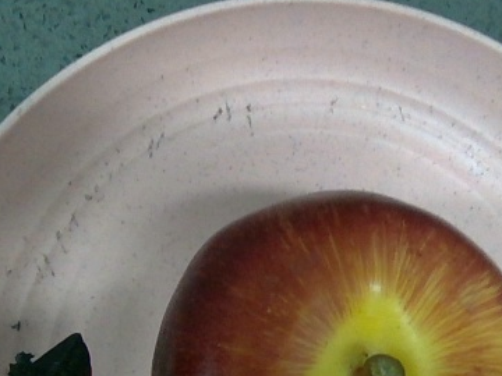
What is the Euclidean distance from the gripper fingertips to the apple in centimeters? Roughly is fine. 1
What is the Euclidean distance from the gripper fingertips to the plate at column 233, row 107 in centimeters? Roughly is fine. 9
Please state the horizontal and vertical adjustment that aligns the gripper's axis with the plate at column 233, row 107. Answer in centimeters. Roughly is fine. 2 left, then 2 up
